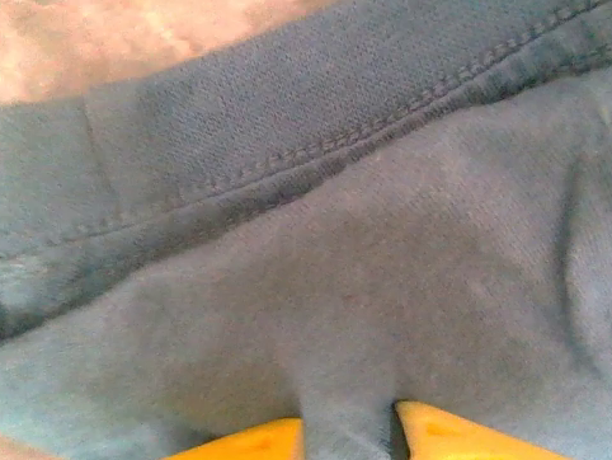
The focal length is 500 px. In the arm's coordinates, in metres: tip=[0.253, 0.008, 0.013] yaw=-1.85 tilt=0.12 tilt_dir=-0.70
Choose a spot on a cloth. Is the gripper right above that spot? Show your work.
Cloth: pixel (461, 192)
Where the gripper would land: (345, 416)
Gap right in the picture ≈ 0.021 m
Gap up in the picture ≈ 0.044 m
Picture right, in the arm's axes = (cos(yaw), sin(yaw)) = (cos(-1.85), sin(-1.85)) = (-0.276, -0.961)
Picture up, in the arm's axes = (-sin(yaw), cos(yaw)) = (0.961, -0.276)
Move = gap right × picture right + gap up × picture up = 0.021 × (-0.276, -0.961) + 0.044 × (0.961, -0.276) = (0.036, -0.032) m
Goal = tip + move = (0.253, 0.008) + (0.036, -0.032) = (0.289, -0.024) m
Length of the move = √(0.036² + (-0.032)²) = 0.048 m
Lined up (within 0.02 m)? 0.048 ≥ 0.02, so no
